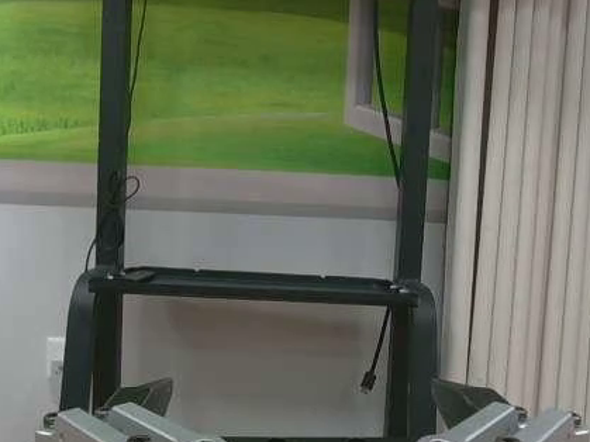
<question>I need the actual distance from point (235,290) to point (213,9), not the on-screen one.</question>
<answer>From point (235,290) to point (213,9) it is 23.0 inches.</answer>
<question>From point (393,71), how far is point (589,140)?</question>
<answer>As the crow flies, point (393,71) to point (589,140) is 14.6 inches.</answer>
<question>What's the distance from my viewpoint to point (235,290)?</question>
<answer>The camera depth at point (235,290) is 30.5 inches.</answer>
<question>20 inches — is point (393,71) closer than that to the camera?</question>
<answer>no</answer>
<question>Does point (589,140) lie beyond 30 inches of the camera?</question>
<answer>yes</answer>
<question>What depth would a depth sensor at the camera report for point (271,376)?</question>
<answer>The z-distance from the camera to point (271,376) is 42.5 inches.</answer>
